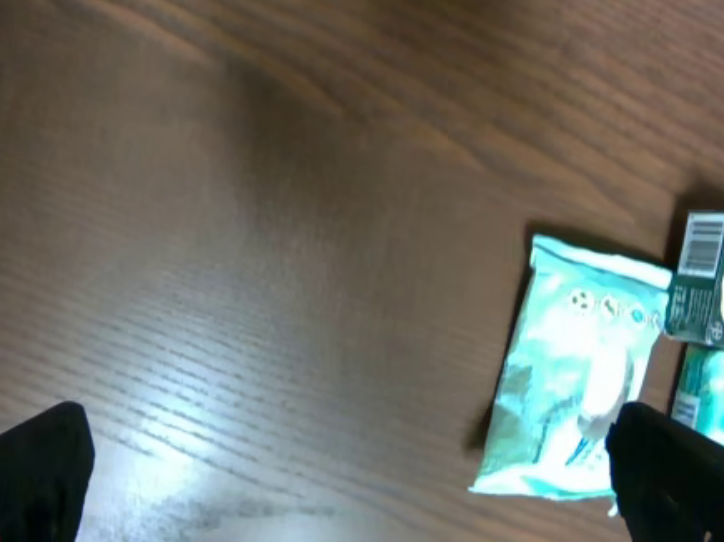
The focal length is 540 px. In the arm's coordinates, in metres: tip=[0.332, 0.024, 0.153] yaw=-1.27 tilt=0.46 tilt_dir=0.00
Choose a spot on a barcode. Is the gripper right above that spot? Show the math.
Barcode: at (704, 228)
Spot straight below the gripper: (293, 310)
Error right in the picture ~ 0.196 m
Error up in the picture ~ 0.041 m
Picture right, in the arm's axes = (cos(yaw), sin(yaw)) = (cos(-1.27), sin(-1.27)) = (0.296, -0.955)
Picture up, in the arm's axes = (-sin(yaw), cos(yaw)) = (0.955, 0.296)
Move = error right * picture right + error up * picture up = 0.196 * (0.296, -0.955) + 0.041 * (0.955, 0.296) = (0.097, -0.175) m
Goal = tip + move = (0.332, 0.024) + (0.097, -0.175) = (0.429, -0.151) m
Length of the move = sqrt(0.097**2 + (-0.175)**2) = 0.200 m
Lined up (within 0.02 m)? 0.200 >= 0.02, so no
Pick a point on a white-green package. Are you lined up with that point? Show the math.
White-green package: at (595, 306)
Spot straight below the gripper: (293, 310)
Error right in the picture ~ 0.136 m
Error up in the picture ~ 0.004 m
Picture right, in the arm's axes = (cos(yaw), sin(yaw)) = (cos(-1.27), sin(-1.27)) = (0.296, -0.955)
Picture up, in the arm's axes = (-sin(yaw), cos(yaw)) = (0.955, 0.296)
Move = error right * picture right + error up * picture up = 0.136 * (0.296, -0.955) + 0.004 * (0.955, 0.296) = (0.044, -0.129) m
Goal = tip + move = (0.332, 0.024) + (0.044, -0.129) = (0.376, -0.105) m
Length of the move = sqrt(0.044**2 + (-0.129)**2) = 0.136 m
Lined up (within 0.02 m)? 0.136 >= 0.02, so no
